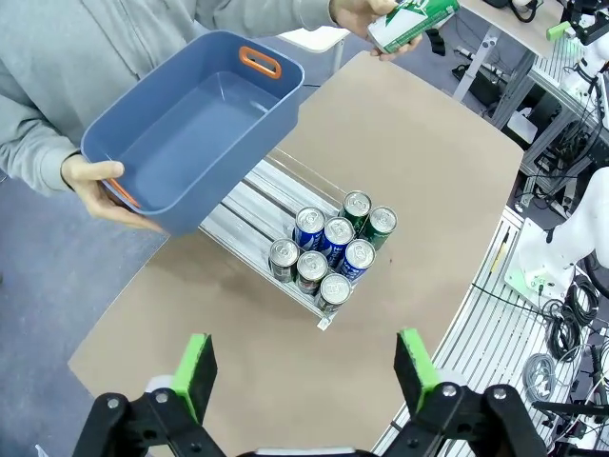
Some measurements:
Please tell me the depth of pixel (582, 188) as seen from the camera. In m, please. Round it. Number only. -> 1.85
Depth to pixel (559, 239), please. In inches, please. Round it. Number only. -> 28
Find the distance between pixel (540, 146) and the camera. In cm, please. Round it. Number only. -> 160
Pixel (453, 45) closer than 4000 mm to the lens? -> yes
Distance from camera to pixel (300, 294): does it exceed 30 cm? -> yes
